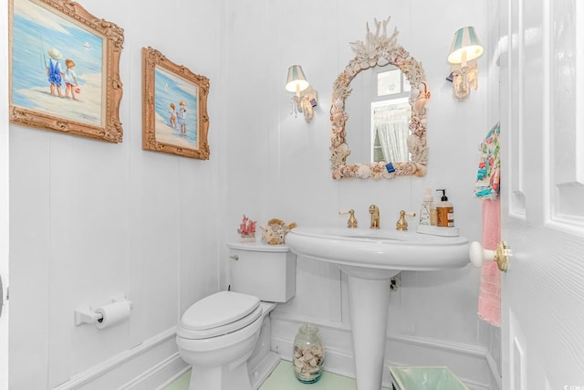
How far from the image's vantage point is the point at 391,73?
5.46ft

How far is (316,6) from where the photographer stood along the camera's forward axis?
186 centimetres

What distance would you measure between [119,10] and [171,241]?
3.96ft

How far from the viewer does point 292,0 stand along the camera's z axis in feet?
6.34

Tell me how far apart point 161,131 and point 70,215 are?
2.11ft

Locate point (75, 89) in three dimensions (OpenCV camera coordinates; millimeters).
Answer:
(-914, -446, 1237)

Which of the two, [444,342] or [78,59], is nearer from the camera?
[78,59]

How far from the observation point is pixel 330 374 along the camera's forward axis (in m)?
1.77

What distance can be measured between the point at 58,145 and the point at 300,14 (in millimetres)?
1570

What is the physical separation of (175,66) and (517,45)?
1.72 metres

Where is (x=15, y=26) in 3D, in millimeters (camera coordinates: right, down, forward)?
(-988, -599, 1047)

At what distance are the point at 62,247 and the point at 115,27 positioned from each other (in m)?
1.02

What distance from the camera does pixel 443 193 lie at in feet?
4.96

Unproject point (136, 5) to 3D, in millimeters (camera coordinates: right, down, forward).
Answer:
(-802, -978, 1512)

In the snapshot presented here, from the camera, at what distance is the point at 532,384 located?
408 millimetres

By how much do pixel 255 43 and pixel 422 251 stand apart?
5.76 feet

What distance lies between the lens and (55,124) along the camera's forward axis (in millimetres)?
1160

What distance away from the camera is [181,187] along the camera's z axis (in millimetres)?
1786

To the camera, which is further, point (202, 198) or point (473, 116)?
point (202, 198)

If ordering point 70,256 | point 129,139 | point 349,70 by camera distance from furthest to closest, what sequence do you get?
1. point 349,70
2. point 129,139
3. point 70,256

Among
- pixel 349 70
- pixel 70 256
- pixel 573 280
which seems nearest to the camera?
pixel 573 280

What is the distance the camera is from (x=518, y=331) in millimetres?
478
